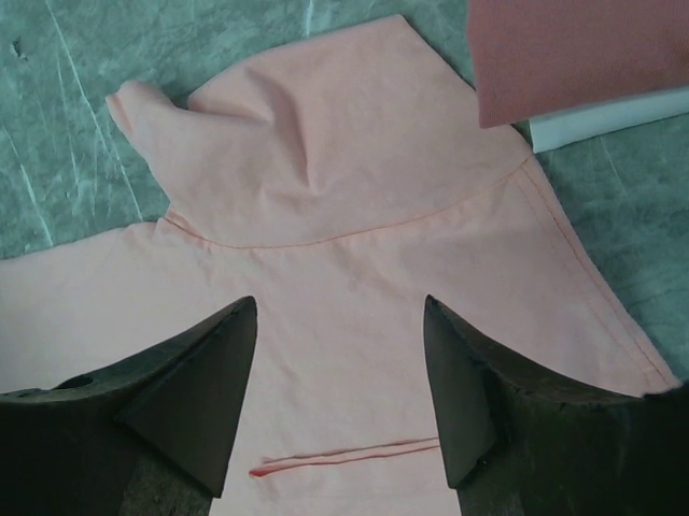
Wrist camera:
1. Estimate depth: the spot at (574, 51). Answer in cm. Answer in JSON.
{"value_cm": 13.3}
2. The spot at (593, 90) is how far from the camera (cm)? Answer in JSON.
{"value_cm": 13.8}
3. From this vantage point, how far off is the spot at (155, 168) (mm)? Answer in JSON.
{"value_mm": 242}
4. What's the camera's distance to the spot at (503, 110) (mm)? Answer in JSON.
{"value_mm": 151}
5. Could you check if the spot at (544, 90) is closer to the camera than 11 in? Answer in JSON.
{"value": true}
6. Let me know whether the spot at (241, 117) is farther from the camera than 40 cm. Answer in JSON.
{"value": false}
